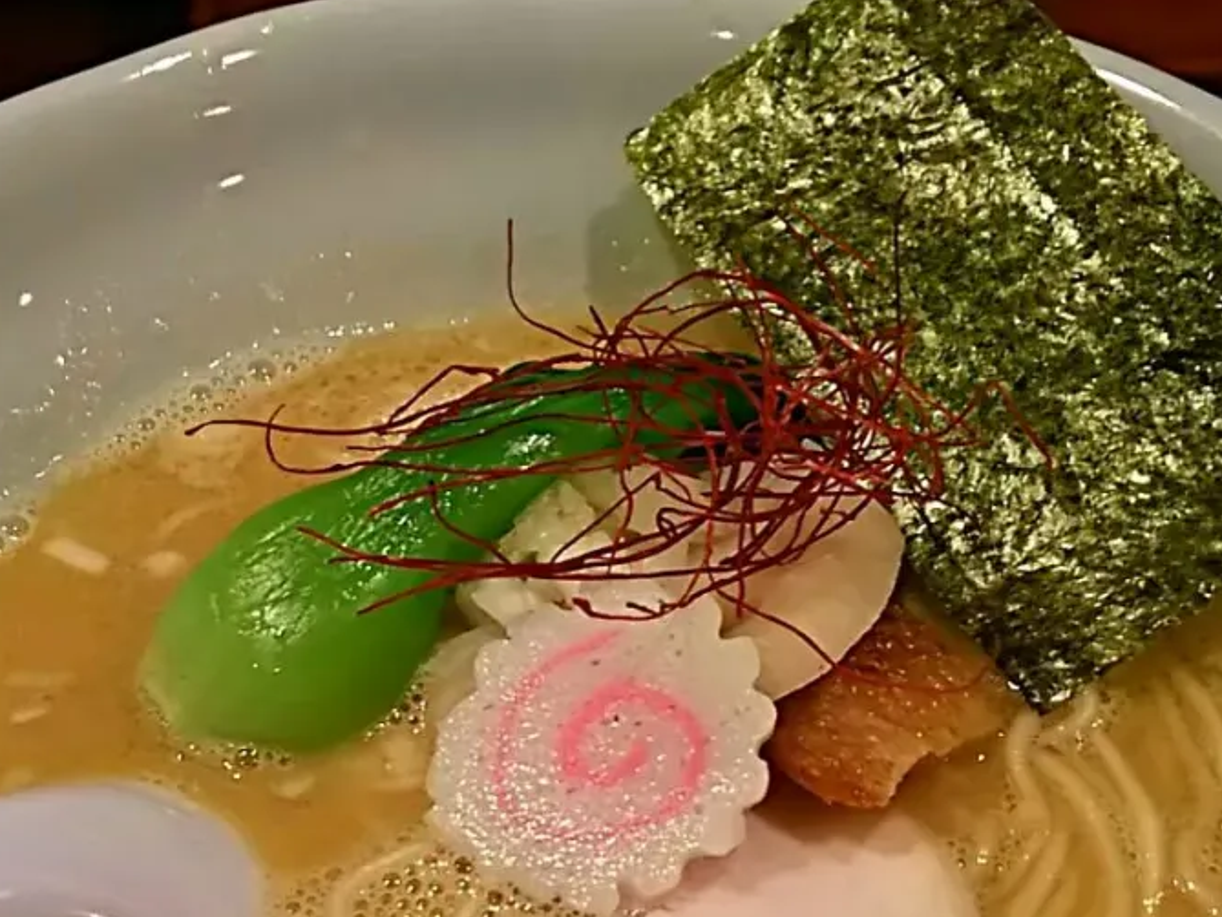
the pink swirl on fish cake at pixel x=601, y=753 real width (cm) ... 3.8
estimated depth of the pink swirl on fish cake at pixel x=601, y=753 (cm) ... 30.0
